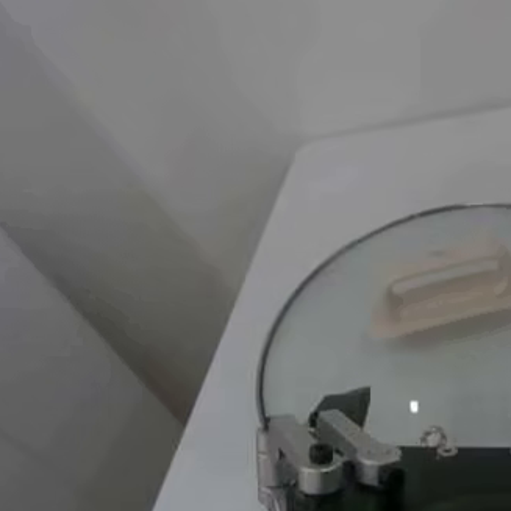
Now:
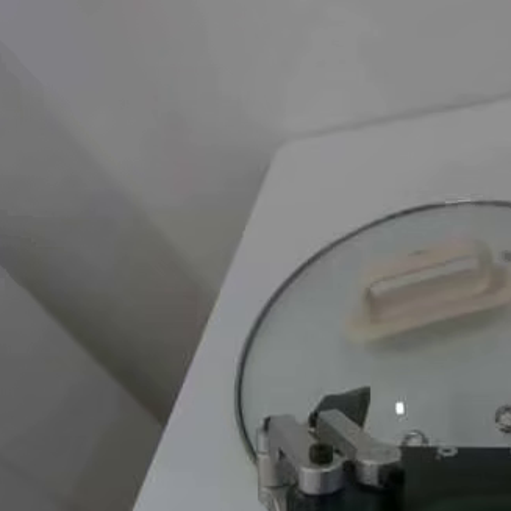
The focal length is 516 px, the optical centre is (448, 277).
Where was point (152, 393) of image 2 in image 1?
[170, 388]
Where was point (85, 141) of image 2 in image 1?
[112, 141]
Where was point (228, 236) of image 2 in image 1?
[248, 236]
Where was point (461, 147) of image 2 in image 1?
[480, 151]
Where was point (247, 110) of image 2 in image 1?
[270, 112]
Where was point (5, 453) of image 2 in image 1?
[31, 443]
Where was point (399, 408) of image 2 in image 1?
[413, 407]
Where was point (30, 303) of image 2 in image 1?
[57, 298]
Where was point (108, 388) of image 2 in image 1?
[129, 382]
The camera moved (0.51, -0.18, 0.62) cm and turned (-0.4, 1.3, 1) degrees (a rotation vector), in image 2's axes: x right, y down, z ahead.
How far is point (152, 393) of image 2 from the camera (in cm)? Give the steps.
In image 1: (170, 388)
Lens distortion: small
Corrected for the turn = (170, 388) rotated by (0.4, -1.3, -1) degrees = (157, 391)
Parallax in x = 157 − 152 = 5 px, too small to triangulate
Depth ≈ 89.6 cm
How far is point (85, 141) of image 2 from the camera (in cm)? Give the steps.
In image 1: (112, 141)
Lens distortion: small
Corrected for the turn = (112, 141) rotated by (0.4, -1.3, -1) degrees = (92, 141)
Parallax in x = 92 − 85 = 7 px, too small to triangulate
Depth ≈ 59.1 cm
